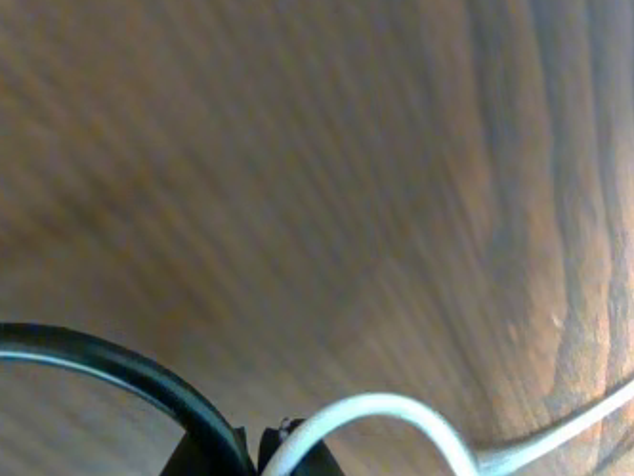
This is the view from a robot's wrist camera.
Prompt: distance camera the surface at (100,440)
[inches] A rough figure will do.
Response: It's about 3 inches away.

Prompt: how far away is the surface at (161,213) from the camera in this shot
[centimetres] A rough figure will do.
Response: 8 centimetres.

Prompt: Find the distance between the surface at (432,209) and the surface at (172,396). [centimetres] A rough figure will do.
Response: It's about 5 centimetres.

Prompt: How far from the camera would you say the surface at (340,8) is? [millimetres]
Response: Approximately 82 millimetres.

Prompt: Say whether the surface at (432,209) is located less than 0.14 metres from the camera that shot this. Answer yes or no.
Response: yes

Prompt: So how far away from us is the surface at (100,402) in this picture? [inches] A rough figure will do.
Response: It's roughly 3 inches from the lens.

